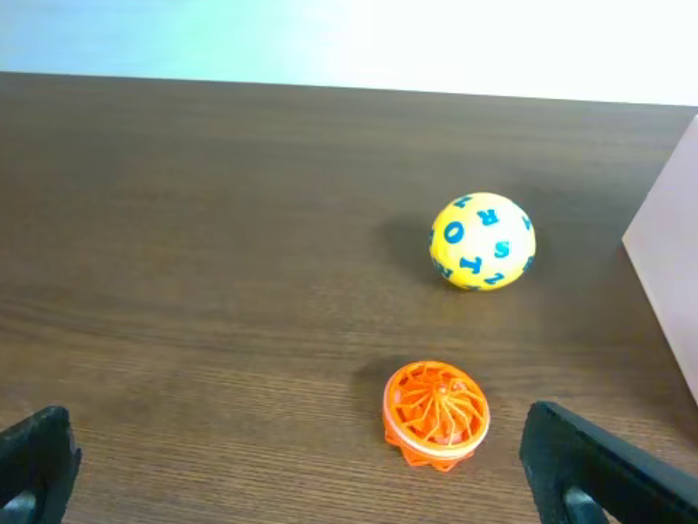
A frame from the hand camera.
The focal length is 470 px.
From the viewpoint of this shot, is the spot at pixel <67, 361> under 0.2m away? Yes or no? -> no
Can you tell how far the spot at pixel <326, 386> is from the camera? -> 27.2cm
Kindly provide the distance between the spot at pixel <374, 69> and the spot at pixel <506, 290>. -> 36.5cm
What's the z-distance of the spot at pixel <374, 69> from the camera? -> 58.7cm
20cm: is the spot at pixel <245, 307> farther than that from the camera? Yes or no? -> yes
